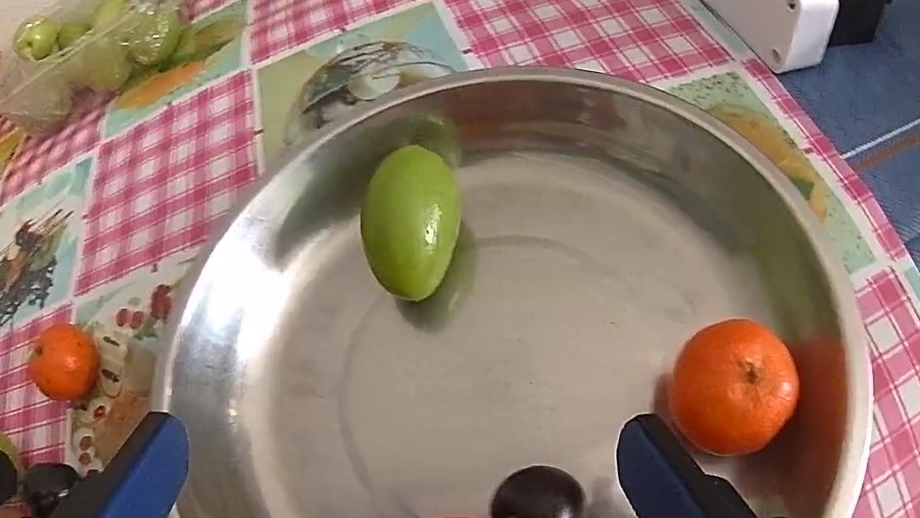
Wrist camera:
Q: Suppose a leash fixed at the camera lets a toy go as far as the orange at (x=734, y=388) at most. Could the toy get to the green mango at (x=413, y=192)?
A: no
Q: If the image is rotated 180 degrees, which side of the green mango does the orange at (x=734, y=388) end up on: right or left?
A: left
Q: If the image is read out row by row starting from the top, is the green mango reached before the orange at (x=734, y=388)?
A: yes
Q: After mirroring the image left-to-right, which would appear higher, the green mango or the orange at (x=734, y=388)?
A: the green mango
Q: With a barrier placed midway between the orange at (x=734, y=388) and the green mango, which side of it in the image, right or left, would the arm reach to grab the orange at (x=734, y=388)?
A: right
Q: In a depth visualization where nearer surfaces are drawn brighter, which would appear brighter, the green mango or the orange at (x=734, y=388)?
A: the orange
